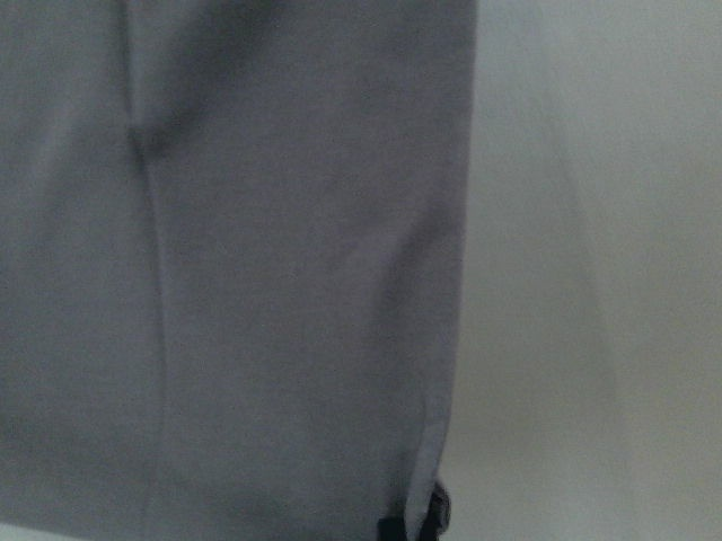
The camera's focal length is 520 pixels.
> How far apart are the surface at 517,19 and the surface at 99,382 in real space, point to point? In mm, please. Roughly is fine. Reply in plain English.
Straight-line distance, the surface at 517,19 to the surface at 99,382: 202 mm.
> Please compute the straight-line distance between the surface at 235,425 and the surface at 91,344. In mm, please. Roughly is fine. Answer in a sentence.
The distance separating the surface at 235,425 and the surface at 91,344 is roughly 67 mm.
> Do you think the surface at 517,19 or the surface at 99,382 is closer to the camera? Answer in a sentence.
In this photo, of the surface at 517,19 and the surface at 99,382, the one closer to the camera is the surface at 517,19.
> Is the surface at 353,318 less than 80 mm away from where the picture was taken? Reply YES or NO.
NO.
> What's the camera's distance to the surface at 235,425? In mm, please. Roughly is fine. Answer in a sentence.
The z-distance from the camera to the surface at 235,425 is 187 mm.
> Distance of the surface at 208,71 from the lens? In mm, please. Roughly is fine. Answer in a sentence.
Relative to the camera, the surface at 208,71 sits at a depth of 189 mm.
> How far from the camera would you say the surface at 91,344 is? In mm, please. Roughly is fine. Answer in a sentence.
Looking through the camera, the surface at 91,344 is about 202 mm away.
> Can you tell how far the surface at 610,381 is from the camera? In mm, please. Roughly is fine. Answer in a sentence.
Looking through the camera, the surface at 610,381 is about 178 mm away.
